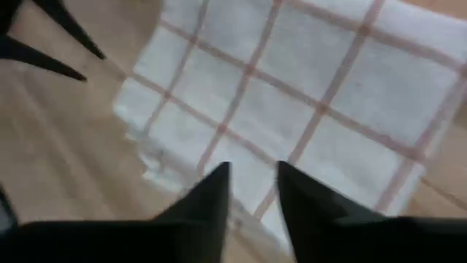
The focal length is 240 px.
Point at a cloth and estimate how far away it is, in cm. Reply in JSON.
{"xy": [317, 83], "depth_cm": 19.7}
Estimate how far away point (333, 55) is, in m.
0.193
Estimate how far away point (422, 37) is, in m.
0.169
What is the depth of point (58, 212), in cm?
31.8
